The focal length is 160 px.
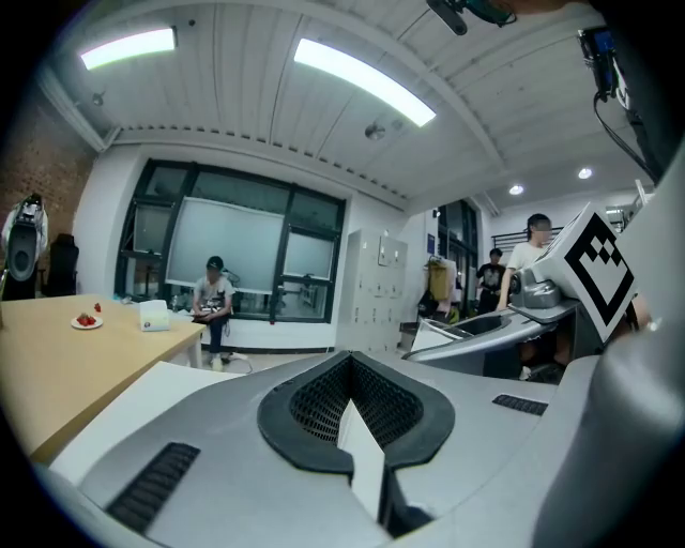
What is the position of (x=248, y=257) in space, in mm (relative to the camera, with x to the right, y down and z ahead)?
(-1384, -213, 2087)

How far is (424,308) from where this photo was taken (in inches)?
104.30

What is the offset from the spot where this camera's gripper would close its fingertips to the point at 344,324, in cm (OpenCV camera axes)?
(-4.1, 66.0, 202.7)

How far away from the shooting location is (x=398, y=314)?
2.34 metres

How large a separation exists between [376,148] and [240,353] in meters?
3.16

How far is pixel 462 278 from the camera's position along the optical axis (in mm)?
4608

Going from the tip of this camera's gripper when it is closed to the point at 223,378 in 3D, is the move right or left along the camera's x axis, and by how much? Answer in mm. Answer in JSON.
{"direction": "left", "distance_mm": 338}

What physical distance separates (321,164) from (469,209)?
6024mm

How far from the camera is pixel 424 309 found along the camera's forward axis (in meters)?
2.65

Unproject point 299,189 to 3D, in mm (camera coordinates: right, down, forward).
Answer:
(-772, -1346, 2416)

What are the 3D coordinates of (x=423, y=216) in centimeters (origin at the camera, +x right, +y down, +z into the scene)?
(169.4, -123.3, 328.2)

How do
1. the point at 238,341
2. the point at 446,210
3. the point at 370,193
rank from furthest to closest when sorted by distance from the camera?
the point at 446,210 → the point at 370,193 → the point at 238,341

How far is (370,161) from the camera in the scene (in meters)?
2.07

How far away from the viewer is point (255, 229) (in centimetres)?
212.7

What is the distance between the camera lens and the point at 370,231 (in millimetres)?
2145

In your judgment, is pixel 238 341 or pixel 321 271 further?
pixel 321 271

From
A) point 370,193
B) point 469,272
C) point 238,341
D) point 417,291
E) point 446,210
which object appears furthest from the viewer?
point 469,272

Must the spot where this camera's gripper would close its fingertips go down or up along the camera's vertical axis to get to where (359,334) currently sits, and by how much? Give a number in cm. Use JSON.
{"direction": "down", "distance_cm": 76.3}

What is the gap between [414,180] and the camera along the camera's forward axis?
232.0 cm

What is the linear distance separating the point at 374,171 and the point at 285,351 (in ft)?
9.79

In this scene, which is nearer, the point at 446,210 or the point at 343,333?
the point at 343,333

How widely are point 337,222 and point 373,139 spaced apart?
1.56 meters

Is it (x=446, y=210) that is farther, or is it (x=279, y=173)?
(x=446, y=210)

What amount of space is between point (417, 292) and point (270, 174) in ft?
11.05

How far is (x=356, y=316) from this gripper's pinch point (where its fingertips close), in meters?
1.99

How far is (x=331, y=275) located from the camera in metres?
2.64

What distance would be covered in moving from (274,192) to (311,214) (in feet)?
2.30
